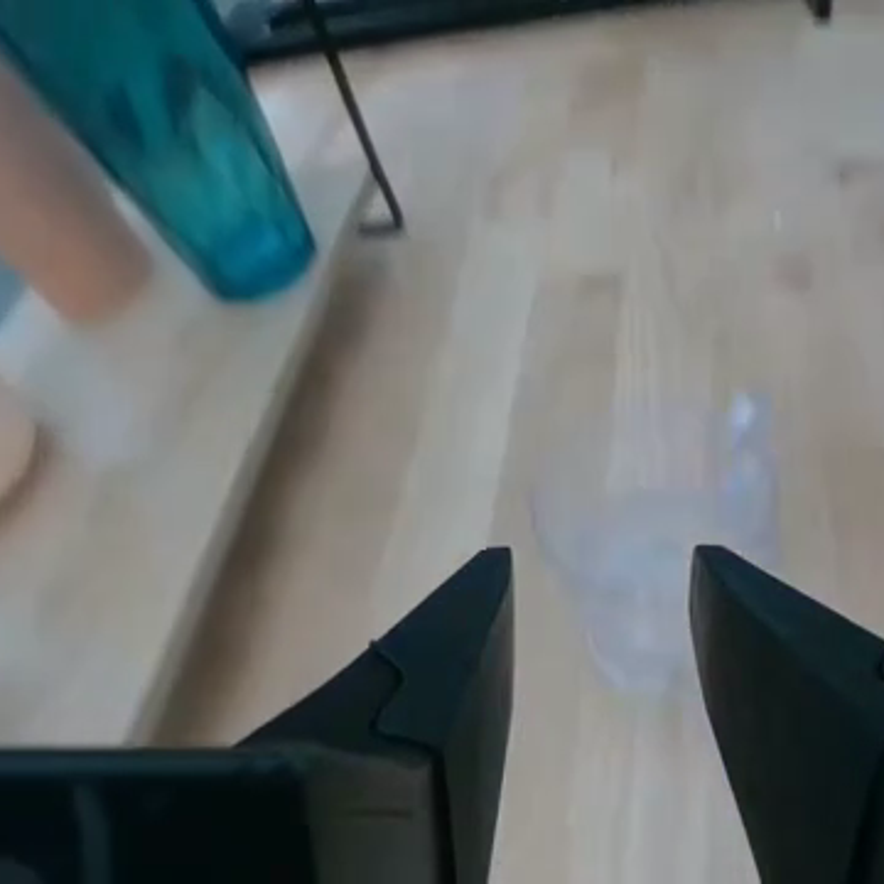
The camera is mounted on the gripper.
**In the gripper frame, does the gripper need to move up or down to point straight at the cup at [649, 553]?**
down

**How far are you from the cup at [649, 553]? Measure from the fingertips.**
approx. 215 mm

